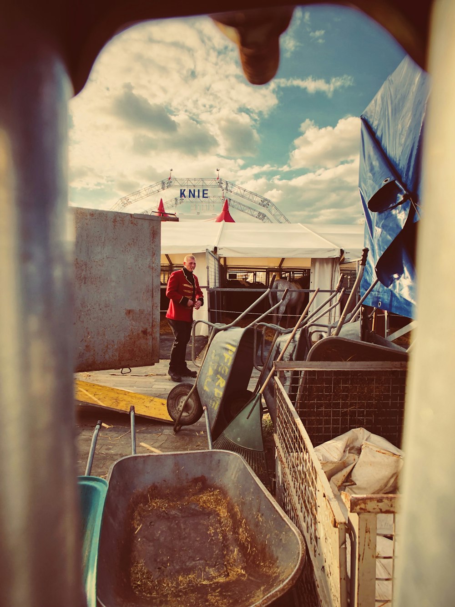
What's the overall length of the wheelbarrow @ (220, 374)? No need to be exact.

1.7 m

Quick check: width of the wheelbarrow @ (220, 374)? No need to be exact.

0.8 m

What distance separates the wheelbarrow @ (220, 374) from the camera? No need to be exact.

3.5 m

